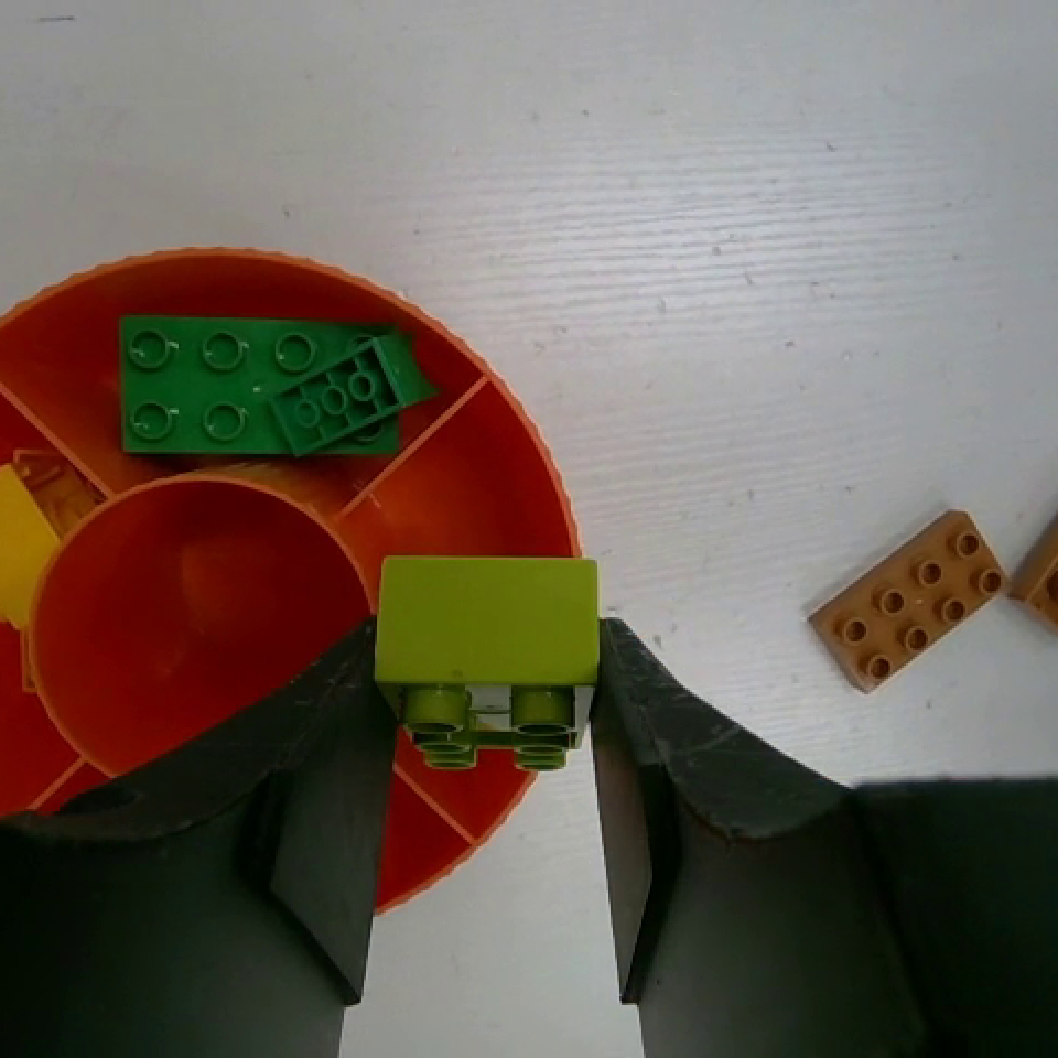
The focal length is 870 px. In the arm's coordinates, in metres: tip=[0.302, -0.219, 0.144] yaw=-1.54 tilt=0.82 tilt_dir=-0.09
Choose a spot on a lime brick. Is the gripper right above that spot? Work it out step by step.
Lime brick: pixel (486, 622)
Spot straight below the gripper: (490, 635)
Error right in the picture ≈ -0.003 m
Error up in the picture ≈ 0.006 m
Picture right, in the arm's axes = (cos(yaw), sin(yaw)) = (cos(-1.54), sin(-1.54)) = (0.031, -1.000)
Picture up, in the arm's axes = (-sin(yaw), cos(yaw)) = (1.000, 0.031)
Move = error right × picture right + error up × picture up = -0.003 × (0.031, -1.000) + 0.006 × (1.000, 0.031) = (0.006, 0.003) m
New position = tip + move = (0.302, -0.219) + (0.006, 0.003) = (0.308, -0.216) m
Distance to move = √(0.006² + 0.003²) = 0.007 m
Lined up (within 0.02 m)? 0.007 < 0.02, so yes
